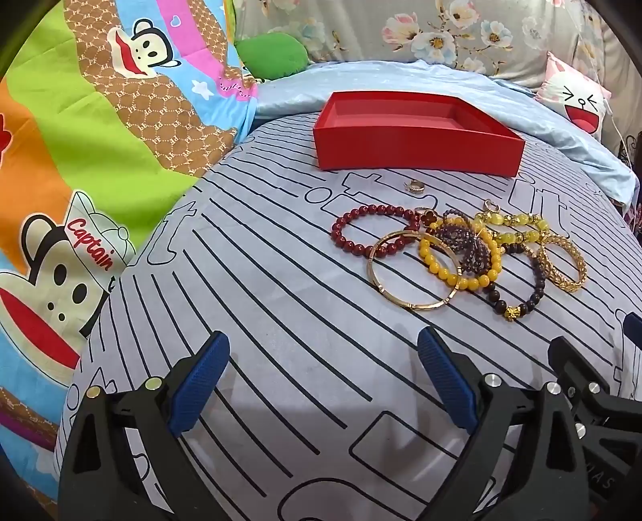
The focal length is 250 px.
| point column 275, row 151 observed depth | 31.5 cm |
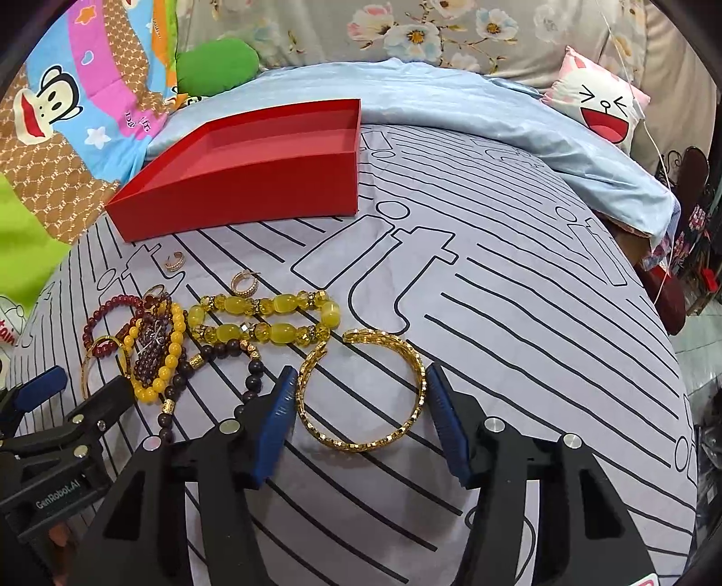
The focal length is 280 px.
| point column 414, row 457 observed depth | 10.1 cm |
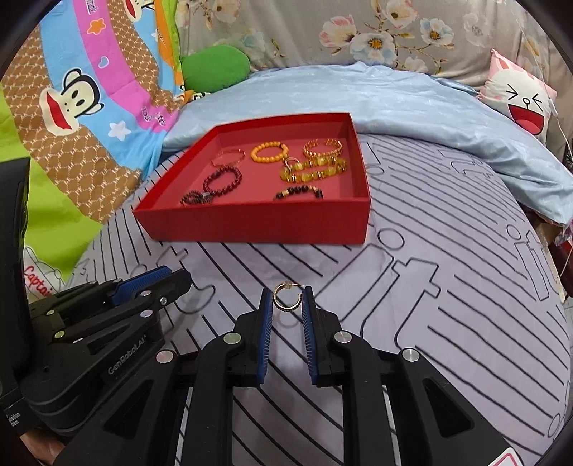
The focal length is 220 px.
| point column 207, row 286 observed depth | 18.4 cm |
